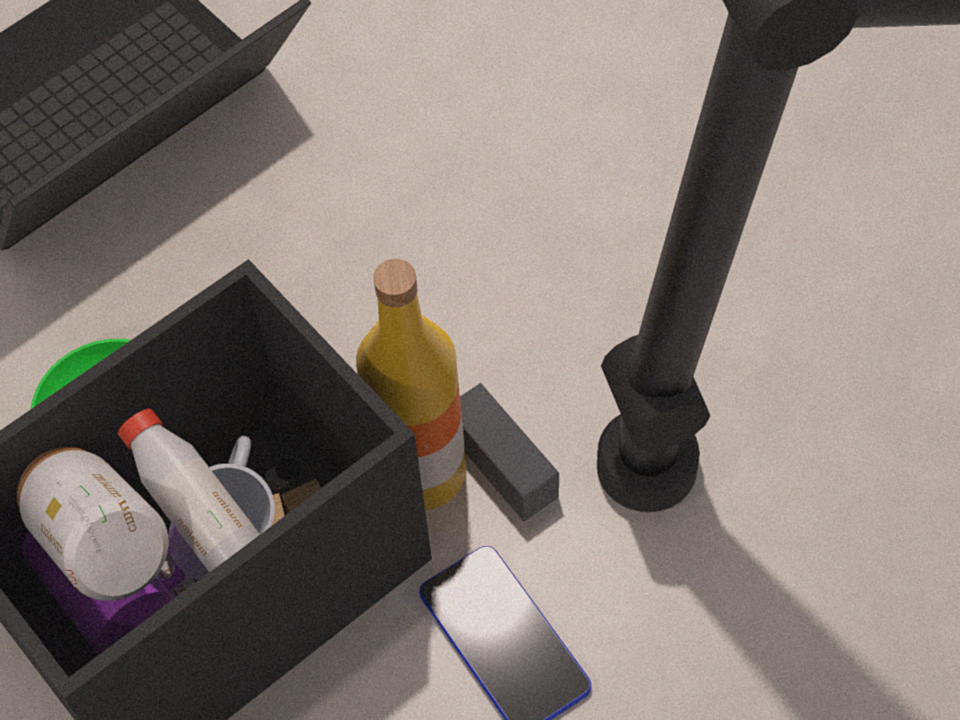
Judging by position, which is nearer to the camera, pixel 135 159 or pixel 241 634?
pixel 241 634

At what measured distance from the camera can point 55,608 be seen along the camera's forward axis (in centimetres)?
144.9

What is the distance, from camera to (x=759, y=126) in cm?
107.6

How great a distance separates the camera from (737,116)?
42.10 inches

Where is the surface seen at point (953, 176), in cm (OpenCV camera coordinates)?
(43.5, -16.9, 163.8)

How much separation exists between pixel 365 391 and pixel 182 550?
196mm

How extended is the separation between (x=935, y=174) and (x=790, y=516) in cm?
38.0

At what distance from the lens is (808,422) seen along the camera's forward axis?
1515 millimetres

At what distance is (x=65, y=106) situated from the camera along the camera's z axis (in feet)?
5.570

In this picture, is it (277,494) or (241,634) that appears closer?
(241,634)

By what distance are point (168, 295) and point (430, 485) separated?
1.071ft

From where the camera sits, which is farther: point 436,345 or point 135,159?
point 135,159

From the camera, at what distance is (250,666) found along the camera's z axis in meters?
1.358

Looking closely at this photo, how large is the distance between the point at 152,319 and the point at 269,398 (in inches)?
6.26

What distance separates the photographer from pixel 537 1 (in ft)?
5.774

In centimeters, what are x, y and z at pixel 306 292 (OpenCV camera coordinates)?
(-15.5, -6.0, 159.7)

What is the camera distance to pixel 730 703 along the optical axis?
4.570ft
